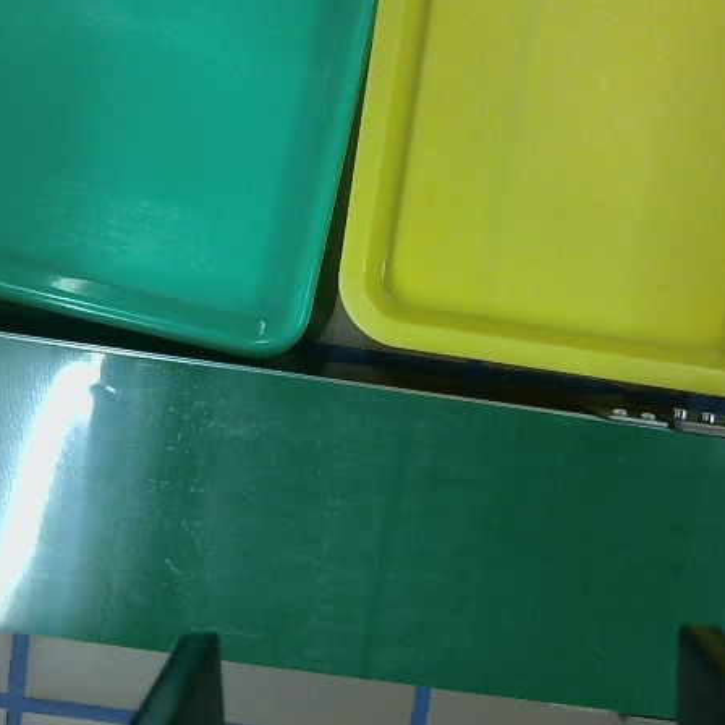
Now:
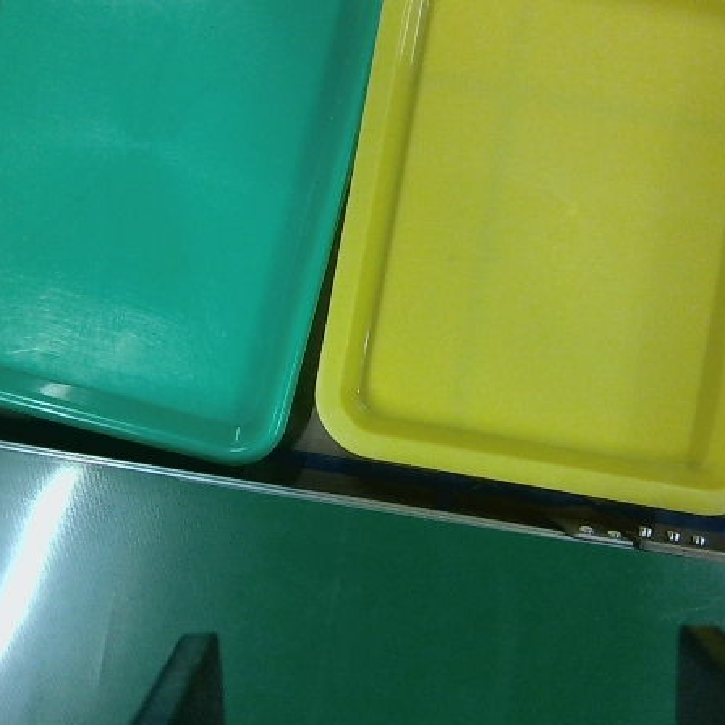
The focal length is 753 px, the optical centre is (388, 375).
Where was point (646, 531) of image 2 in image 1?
[681, 413]
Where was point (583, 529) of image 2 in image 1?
[616, 412]
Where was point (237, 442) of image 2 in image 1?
[261, 335]
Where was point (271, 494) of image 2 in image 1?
[296, 383]
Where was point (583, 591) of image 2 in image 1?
[616, 473]
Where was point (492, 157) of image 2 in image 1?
[519, 28]
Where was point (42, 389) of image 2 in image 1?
[59, 284]
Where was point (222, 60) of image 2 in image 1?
out of view
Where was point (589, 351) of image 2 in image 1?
[621, 235]
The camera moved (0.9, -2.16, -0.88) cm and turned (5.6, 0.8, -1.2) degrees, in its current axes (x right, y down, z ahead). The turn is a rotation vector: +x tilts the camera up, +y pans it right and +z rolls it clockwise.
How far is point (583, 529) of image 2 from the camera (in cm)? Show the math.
Same point in image 1: (616, 412)
Lens distortion: small
Corrected for the turn = (616, 412) rotated by (-5.6, -0.8, 1.2) degrees = (605, 491)
Parallax in y = 491 − 529 = -38 px
Pixels from centre = 491 − 375 = 116 px
Depth = (focal length × move down − pixels from centre × move ahead) ÷ parallax = (753 × (-2.16) − 116 × (-0.88)) ÷ (-38) = (-1626.48 − (-102.08)) ÷ (-38) = -1524.4 ÷ (-38) = 40.1 cm
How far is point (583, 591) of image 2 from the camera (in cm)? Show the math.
Same point in image 1: (616, 473)
Lens distortion: small
Corrected for the turn = (616, 473) rotated by (-5.6, -0.8, 1.2) degrees = (606, 553)
Parallax in y = 553 − 591 = -38 px
Pixels from centre = 553 − 375 = 178 px
Depth = (focal length × move down − pixels from centre × move ahead) ÷ parallax = (753 × (-2.16) − 178 × (-0.88)) ÷ (-38) = (-1626.48 − (-156.64)) ÷ (-38) = -1469.84 ÷ (-38) = 38.7 cm
